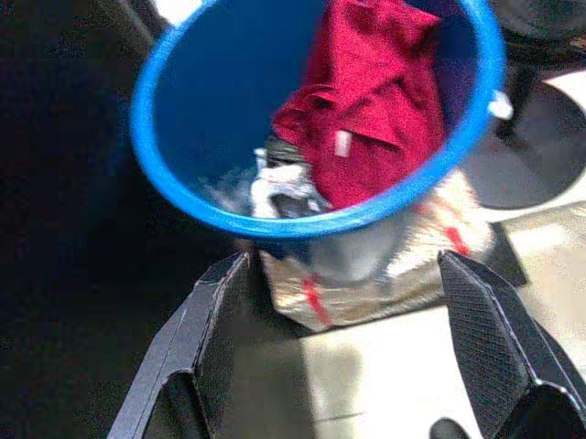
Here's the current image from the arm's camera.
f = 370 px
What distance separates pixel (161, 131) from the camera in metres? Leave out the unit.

0.346

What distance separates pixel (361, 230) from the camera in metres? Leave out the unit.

0.247

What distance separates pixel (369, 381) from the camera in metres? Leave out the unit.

0.725

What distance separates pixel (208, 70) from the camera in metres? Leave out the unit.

0.424

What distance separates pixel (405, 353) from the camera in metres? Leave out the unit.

0.730

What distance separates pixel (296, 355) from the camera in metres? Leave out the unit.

0.712

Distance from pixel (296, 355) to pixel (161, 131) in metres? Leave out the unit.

0.512

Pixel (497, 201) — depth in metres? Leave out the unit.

0.758

